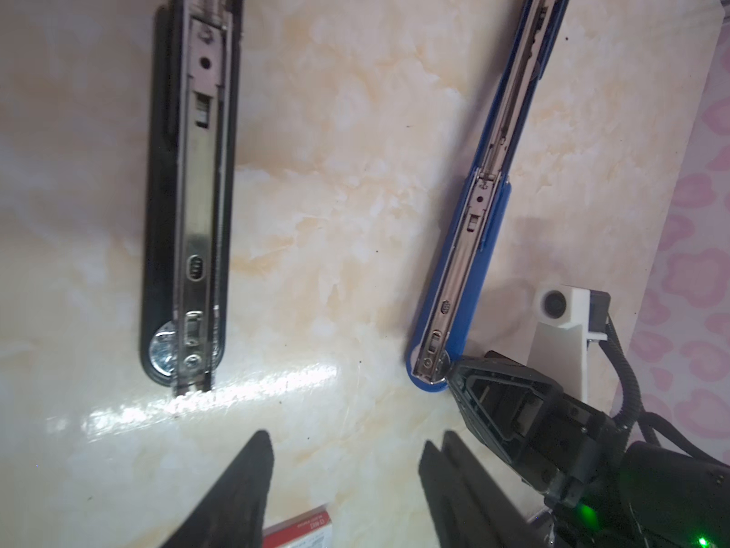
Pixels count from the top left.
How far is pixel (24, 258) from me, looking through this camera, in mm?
113
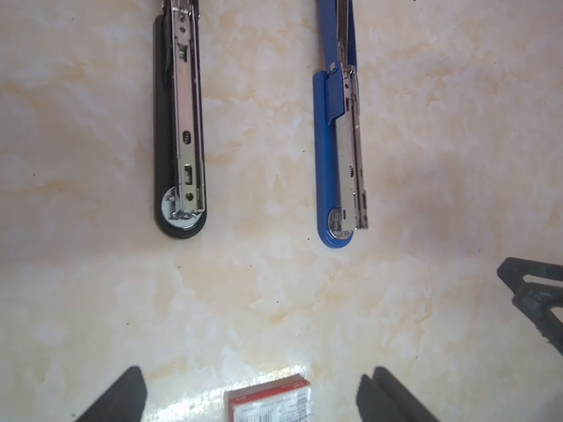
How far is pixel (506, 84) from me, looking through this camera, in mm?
438
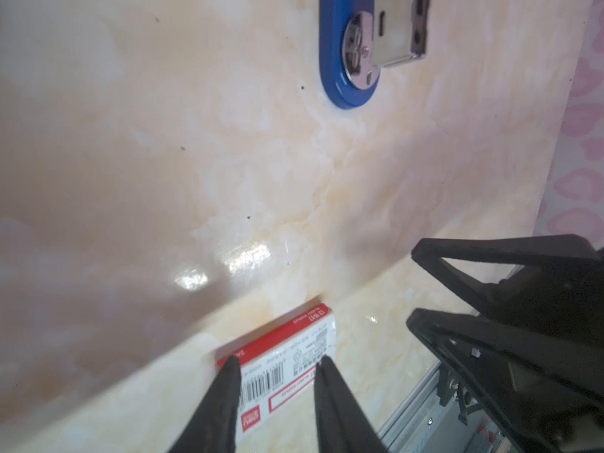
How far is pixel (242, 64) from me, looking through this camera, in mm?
92
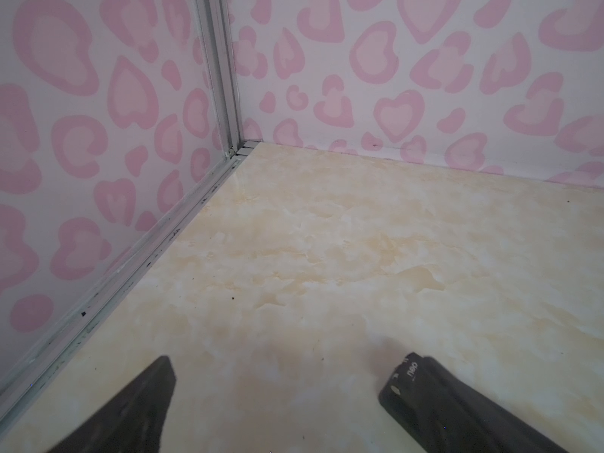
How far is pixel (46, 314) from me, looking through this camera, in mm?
250
